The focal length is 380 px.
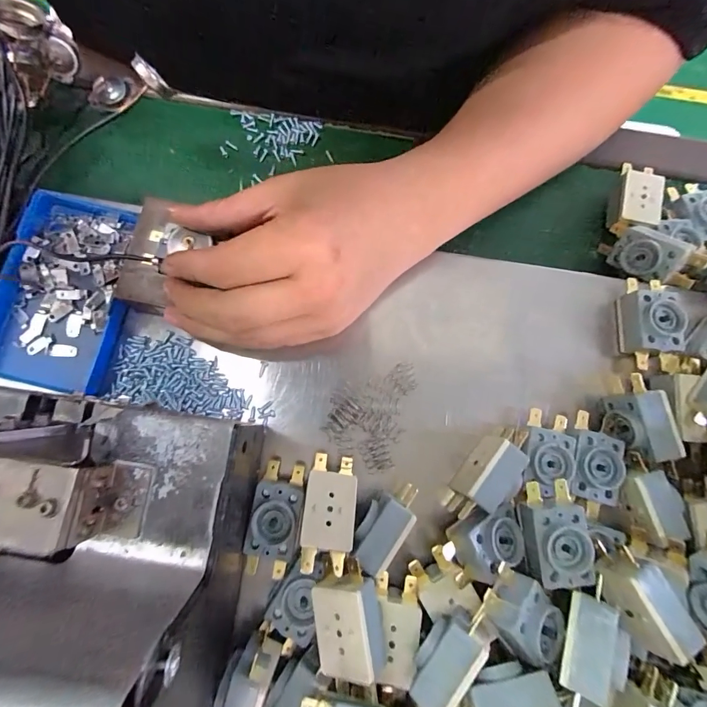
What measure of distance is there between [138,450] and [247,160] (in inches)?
8.92

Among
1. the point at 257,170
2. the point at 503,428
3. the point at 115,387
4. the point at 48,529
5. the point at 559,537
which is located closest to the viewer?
the point at 48,529

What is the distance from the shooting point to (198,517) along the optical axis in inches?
5.49

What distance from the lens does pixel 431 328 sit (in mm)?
244

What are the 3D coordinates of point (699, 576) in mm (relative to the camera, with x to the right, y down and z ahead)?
(160, 104, 194)

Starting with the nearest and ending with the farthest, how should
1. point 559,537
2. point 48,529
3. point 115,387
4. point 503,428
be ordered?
point 48,529 < point 559,537 < point 115,387 < point 503,428

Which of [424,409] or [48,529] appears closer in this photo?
[48,529]

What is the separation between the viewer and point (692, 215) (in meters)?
0.288

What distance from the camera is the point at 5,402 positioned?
0.140 metres

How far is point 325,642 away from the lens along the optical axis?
17.9 centimetres

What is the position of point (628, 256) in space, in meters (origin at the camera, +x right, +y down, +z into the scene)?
(0.183, -0.066, 0.271)

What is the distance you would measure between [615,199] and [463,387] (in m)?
0.185

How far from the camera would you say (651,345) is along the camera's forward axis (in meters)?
0.238

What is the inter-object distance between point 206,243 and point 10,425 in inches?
4.60

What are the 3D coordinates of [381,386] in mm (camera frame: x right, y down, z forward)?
(15, 19, 231)

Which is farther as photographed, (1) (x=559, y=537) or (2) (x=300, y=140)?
(2) (x=300, y=140)

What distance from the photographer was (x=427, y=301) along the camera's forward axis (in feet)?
0.806

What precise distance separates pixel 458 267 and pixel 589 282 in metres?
0.089

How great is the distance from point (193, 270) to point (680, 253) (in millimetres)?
288

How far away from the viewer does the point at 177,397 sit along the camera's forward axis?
0.217 meters

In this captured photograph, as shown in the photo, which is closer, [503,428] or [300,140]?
[503,428]

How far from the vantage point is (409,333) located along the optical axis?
240 millimetres

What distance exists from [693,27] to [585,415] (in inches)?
9.11
